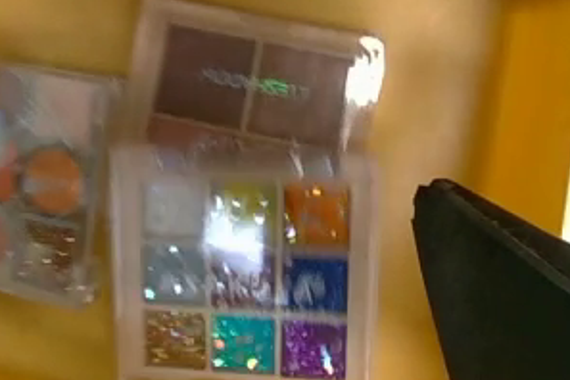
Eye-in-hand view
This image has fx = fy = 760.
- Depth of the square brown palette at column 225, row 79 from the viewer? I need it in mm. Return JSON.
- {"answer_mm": 220}
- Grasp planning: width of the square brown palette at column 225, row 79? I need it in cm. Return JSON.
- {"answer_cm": 3.8}
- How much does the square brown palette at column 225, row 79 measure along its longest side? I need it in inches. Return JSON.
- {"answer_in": 2.8}
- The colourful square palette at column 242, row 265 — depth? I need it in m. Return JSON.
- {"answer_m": 0.214}
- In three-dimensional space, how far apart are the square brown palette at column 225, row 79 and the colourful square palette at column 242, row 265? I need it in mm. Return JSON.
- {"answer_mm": 53}
